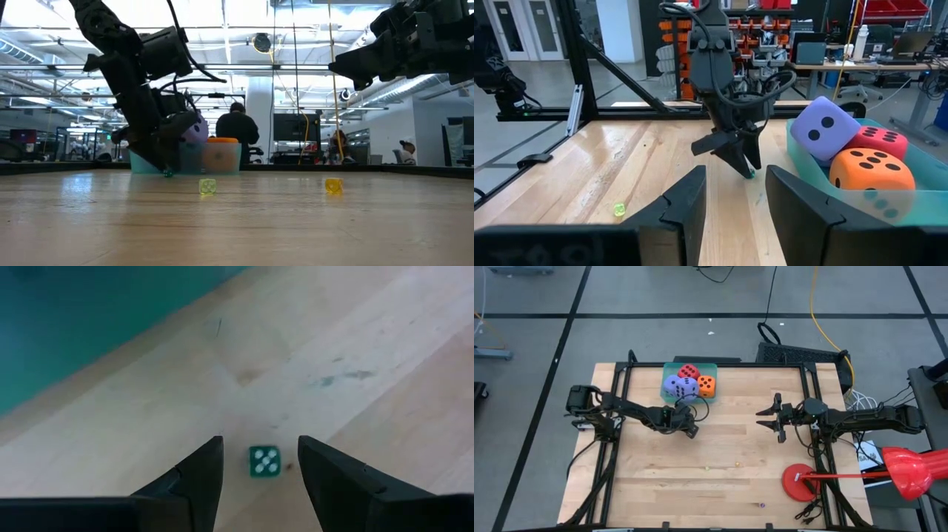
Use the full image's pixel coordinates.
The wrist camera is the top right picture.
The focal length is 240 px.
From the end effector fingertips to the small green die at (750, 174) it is 32.1 centimeters.
